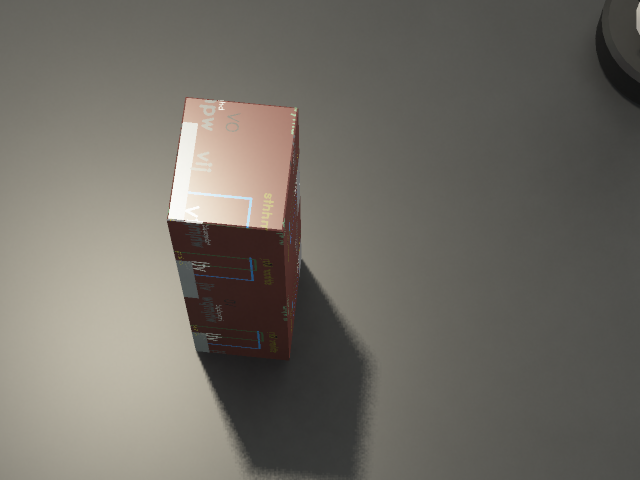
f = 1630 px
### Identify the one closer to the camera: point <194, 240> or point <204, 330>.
point <194, 240>

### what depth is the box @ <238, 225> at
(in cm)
83.8 cm

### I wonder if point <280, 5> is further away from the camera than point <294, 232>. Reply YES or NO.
YES

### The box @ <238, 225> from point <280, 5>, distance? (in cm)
34.1 cm

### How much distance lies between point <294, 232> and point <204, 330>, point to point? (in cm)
9.9 cm

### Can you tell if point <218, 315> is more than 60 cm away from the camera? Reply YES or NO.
YES

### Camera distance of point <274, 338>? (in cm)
100.5 cm

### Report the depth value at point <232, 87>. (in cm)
111.7 cm

